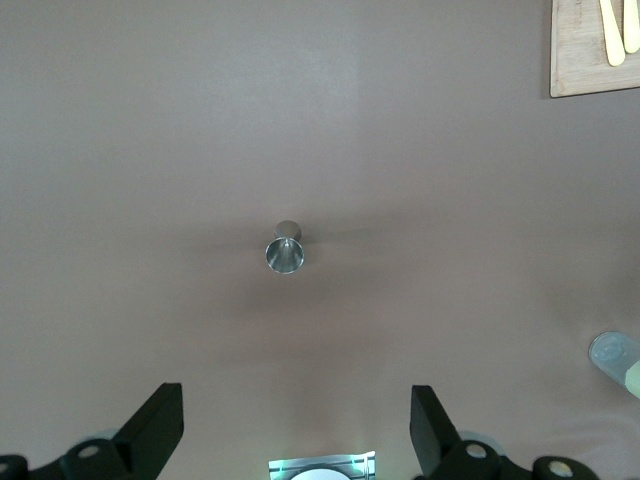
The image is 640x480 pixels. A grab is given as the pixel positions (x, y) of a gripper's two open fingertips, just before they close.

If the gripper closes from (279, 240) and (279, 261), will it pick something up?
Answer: No

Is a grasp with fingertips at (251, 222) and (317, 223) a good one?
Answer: No

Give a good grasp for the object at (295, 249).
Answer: [[260, 248], [309, 253]]

